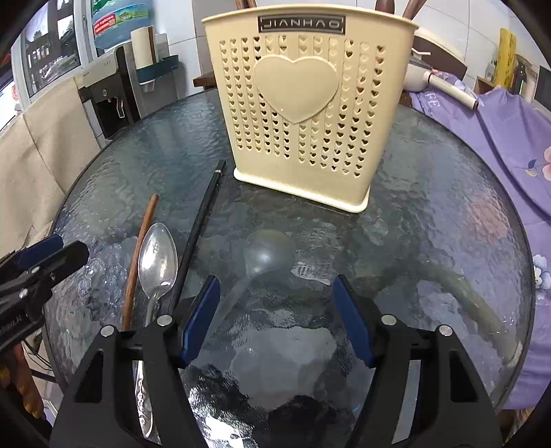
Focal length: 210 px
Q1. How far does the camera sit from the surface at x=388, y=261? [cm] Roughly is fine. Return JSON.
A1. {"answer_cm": 15}

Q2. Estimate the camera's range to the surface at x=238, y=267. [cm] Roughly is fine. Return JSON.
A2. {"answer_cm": 15}

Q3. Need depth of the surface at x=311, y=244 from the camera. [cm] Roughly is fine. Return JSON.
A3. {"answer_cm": 16}

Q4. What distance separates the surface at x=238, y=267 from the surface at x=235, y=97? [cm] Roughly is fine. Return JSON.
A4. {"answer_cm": 13}

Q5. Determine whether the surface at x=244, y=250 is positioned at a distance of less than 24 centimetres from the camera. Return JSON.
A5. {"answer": true}

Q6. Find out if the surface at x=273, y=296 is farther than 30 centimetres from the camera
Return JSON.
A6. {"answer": false}

